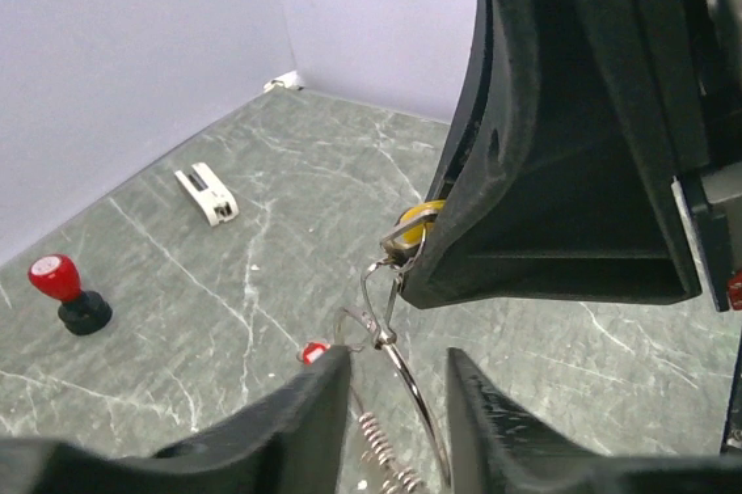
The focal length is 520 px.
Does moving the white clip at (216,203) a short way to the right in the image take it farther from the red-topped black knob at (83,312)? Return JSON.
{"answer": "yes"}
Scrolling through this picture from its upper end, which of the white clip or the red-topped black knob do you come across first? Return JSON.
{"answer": "the white clip"}
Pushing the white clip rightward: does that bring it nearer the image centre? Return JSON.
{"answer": "yes"}
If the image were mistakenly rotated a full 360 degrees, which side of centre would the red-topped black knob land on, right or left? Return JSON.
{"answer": "left"}
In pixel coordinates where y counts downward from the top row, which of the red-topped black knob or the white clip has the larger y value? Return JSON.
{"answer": "the red-topped black knob"}
